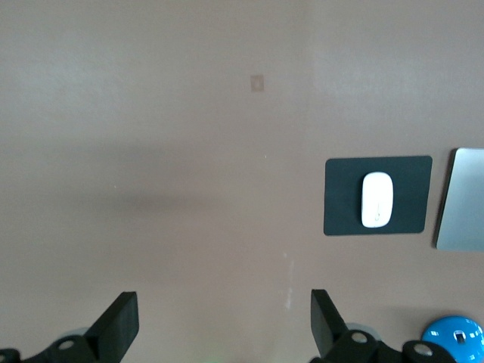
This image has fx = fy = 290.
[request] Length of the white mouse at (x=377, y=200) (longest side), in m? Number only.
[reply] 0.111
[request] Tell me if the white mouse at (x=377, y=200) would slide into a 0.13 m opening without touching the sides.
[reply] yes
